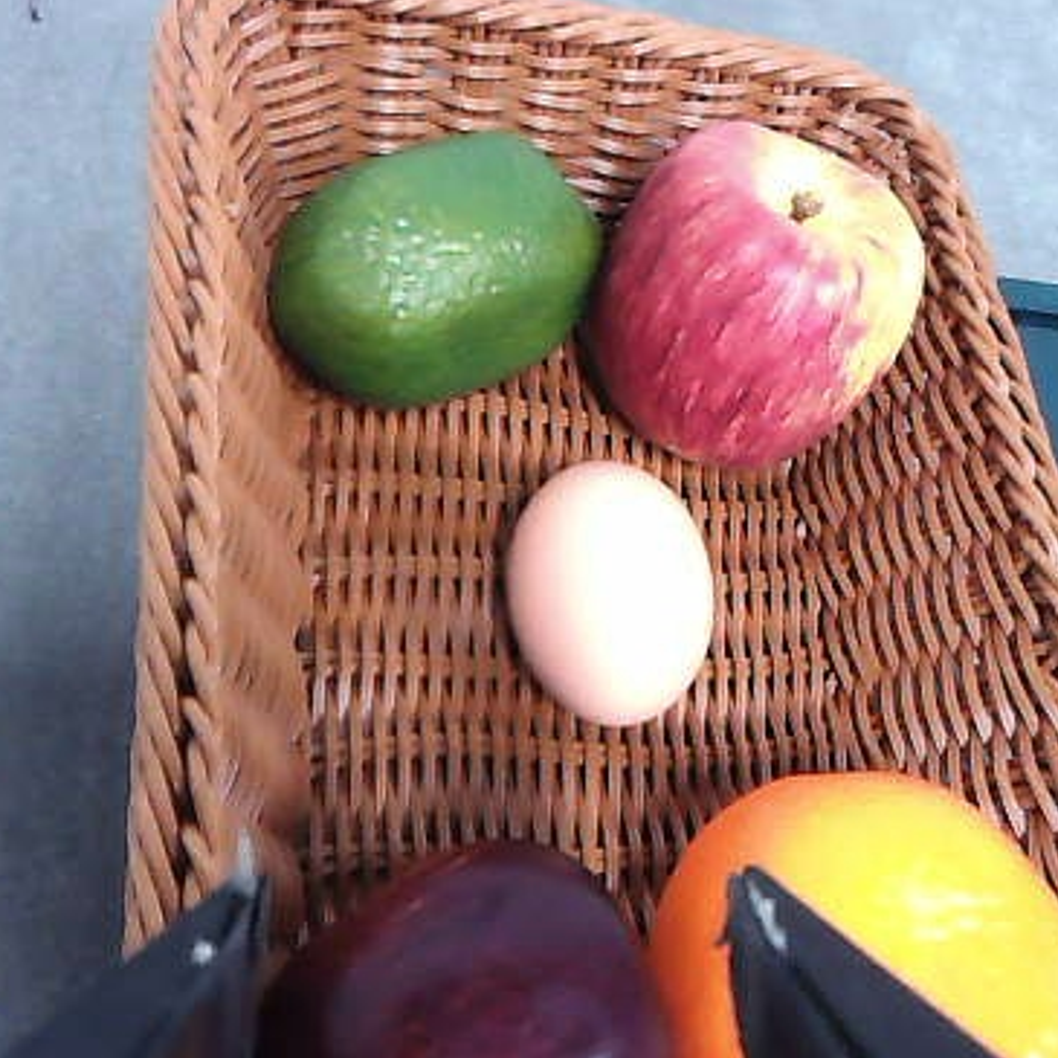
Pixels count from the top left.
> How wide is the red-yellow apple located at [757, 291], so I know how far to open the claw, in cm?
6.6 centimeters.
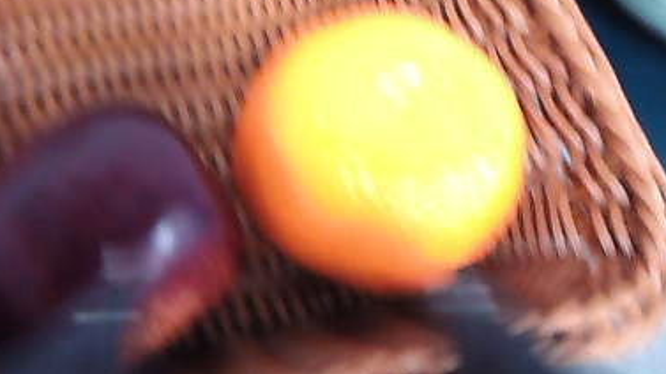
> How wide is the large bright orange fruit located at [382, 140], so I know how far to open the claw, in cm?
7.3 centimeters.
